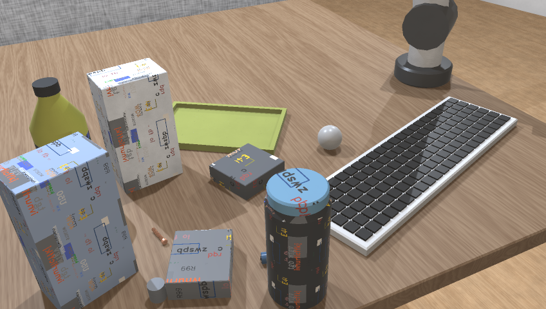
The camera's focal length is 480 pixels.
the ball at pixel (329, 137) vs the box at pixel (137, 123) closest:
The box
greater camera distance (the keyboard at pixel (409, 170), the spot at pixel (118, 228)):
The keyboard at pixel (409, 170)
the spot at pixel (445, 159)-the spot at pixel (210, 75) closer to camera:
The spot at pixel (445, 159)
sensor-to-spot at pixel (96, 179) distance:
19.2 inches
